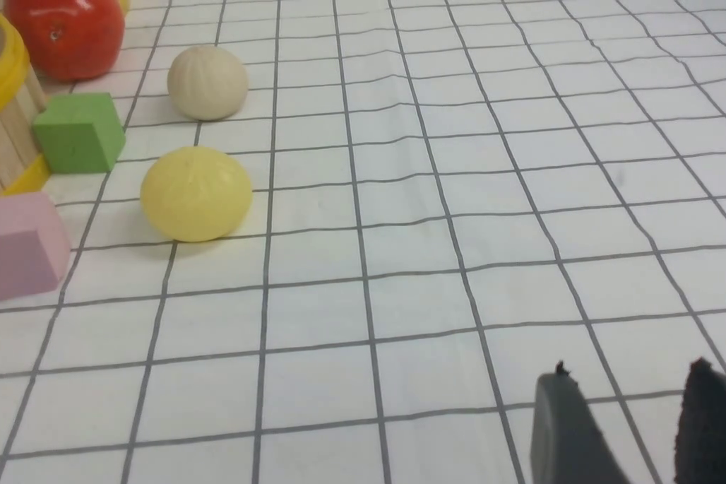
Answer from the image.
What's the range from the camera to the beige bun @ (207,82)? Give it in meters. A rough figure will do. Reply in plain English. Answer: Seen from the camera, the beige bun @ (207,82) lies at a depth of 0.41 meters.
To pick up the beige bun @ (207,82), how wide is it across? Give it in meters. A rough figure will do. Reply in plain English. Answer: The real width of the beige bun @ (207,82) is roughly 0.05 meters.
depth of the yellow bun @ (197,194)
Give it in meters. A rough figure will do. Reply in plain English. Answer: The yellow bun @ (197,194) has a depth from the camera of 0.32 meters.
